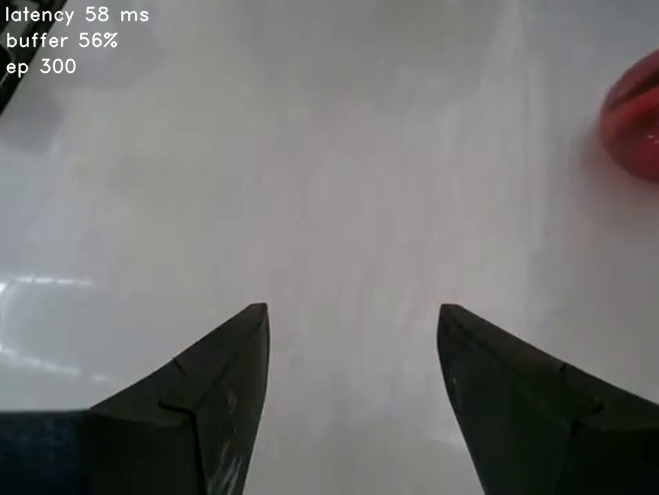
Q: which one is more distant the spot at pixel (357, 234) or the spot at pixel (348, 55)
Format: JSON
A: {"answer": "spot at pixel (348, 55)"}
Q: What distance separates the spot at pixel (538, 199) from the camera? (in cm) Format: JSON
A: {"answer_cm": 24.1}
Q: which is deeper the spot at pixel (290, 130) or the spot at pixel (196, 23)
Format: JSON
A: {"answer": "spot at pixel (196, 23)"}
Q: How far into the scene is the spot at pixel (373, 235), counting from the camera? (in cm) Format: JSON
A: {"answer_cm": 24.2}
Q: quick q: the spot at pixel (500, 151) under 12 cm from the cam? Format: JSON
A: {"answer": false}
